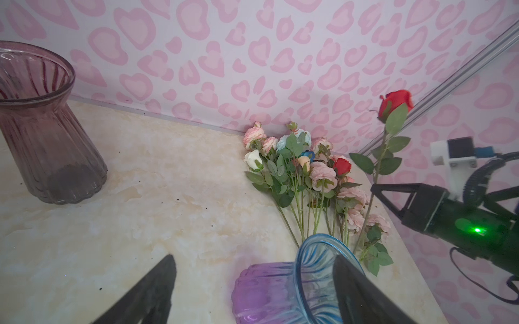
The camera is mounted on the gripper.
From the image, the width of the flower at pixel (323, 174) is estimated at 0.07 meters.
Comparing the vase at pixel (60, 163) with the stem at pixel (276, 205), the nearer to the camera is the vase.
